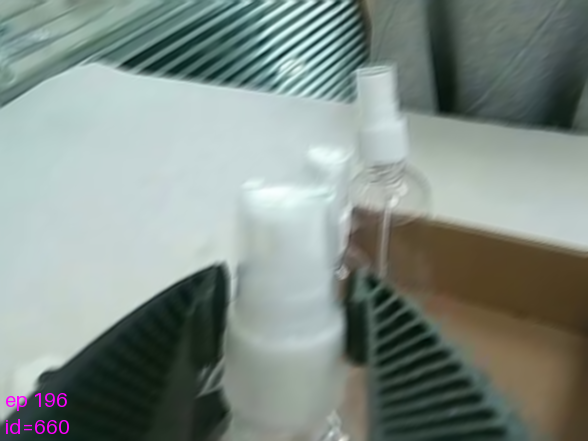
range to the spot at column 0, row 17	73.4 centimetres.
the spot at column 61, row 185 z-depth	53.4 centimetres.
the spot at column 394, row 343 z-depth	10.4 centimetres.
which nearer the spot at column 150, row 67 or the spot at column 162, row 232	The spot at column 162, row 232.
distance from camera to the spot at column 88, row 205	49.9 centimetres.
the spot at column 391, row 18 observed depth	50.7 centimetres.
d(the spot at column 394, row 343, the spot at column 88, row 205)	43.6 centimetres.
